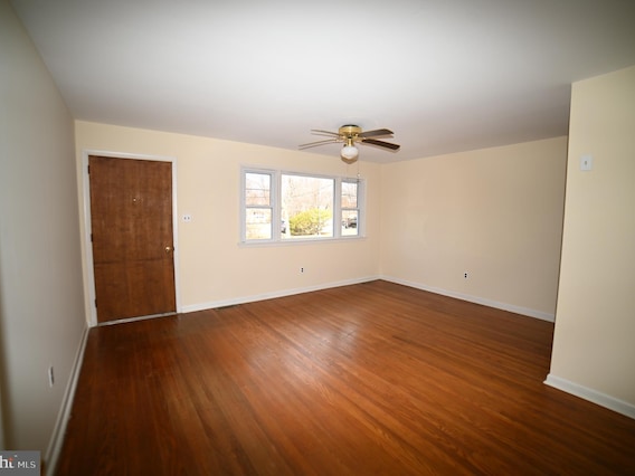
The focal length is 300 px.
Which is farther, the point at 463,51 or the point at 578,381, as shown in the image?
the point at 578,381

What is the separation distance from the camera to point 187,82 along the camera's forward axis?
2.42 metres

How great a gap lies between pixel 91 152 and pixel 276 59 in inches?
112

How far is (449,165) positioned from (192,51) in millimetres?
4379

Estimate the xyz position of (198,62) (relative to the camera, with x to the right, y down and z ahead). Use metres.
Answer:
(-0.82, -1.21, 2.10)

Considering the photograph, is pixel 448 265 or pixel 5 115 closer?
pixel 5 115

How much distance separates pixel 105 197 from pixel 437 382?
4.17m

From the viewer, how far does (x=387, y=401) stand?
229 centimetres

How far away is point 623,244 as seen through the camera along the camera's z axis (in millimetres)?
2157

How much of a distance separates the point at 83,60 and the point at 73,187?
1626 millimetres

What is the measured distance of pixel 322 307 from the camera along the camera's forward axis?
454 centimetres

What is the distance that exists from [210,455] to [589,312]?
9.47 ft

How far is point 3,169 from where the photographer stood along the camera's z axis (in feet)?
4.39

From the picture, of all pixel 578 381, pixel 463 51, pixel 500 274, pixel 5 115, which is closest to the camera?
pixel 5 115

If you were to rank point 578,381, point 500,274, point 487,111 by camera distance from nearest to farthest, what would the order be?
1. point 578,381
2. point 487,111
3. point 500,274

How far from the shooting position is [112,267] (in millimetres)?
3836

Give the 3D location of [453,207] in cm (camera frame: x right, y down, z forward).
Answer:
(231, -52, 511)

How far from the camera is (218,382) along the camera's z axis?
2525 mm

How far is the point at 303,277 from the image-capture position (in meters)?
5.38

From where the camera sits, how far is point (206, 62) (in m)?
2.10

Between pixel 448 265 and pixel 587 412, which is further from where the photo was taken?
pixel 448 265

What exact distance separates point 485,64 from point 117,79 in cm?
273

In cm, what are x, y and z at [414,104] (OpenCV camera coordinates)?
(91, -125, 282)
